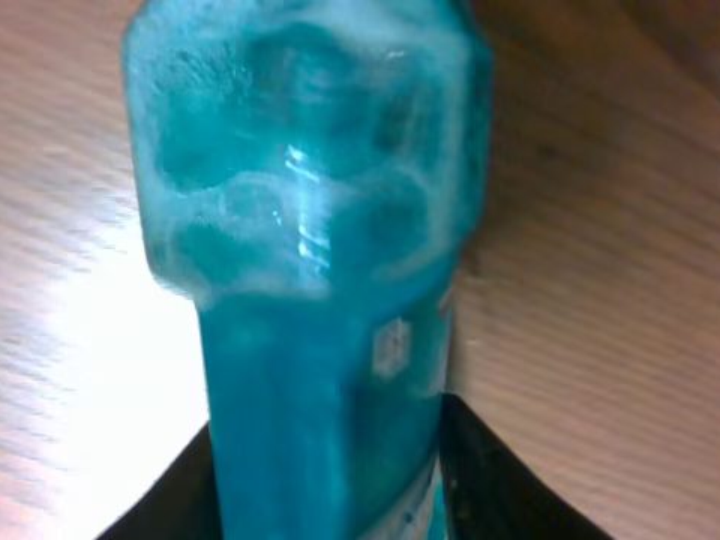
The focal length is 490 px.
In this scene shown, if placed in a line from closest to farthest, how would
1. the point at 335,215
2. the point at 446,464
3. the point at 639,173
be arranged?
the point at 335,215 < the point at 446,464 < the point at 639,173

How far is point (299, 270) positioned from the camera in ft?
0.202

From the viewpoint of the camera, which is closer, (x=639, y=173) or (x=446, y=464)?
(x=446, y=464)

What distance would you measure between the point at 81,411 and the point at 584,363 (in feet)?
0.465

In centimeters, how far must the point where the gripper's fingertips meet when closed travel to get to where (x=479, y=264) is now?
6.0

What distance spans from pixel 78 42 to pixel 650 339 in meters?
0.161

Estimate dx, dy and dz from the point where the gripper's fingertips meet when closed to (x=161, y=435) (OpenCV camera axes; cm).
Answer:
(-5.1, 1.3, 4.2)

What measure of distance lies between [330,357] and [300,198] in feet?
0.068

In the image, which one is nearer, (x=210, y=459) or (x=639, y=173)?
(x=210, y=459)

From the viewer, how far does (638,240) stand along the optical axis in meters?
0.128

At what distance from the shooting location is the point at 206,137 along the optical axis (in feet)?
0.220

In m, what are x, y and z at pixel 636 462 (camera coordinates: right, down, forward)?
(0.084, 0.059, 0.154)

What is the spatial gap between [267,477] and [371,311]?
0.089 feet

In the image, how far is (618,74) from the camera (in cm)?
11.3

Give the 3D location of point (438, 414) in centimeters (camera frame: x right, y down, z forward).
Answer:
(1.4, 2.6, 8.9)

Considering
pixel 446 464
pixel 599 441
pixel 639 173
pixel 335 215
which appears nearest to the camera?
pixel 335 215

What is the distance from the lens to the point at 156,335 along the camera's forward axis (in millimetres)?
126

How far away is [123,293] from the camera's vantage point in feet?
0.396

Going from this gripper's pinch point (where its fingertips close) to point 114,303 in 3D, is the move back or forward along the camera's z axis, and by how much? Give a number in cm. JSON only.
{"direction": "forward", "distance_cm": 2.7}

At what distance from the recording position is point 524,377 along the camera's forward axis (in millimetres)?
140

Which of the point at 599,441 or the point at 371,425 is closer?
the point at 371,425

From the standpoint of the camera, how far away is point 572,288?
131mm

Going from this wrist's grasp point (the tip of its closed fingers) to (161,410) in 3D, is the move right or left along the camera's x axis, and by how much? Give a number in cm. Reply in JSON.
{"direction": "left", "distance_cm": 4.9}

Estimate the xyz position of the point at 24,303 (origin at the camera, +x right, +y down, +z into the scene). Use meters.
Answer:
(-0.087, 0.009, 0.119)

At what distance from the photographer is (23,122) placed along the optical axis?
10.4cm

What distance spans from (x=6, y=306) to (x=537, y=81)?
0.465ft

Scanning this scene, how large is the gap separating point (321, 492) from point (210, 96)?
57mm
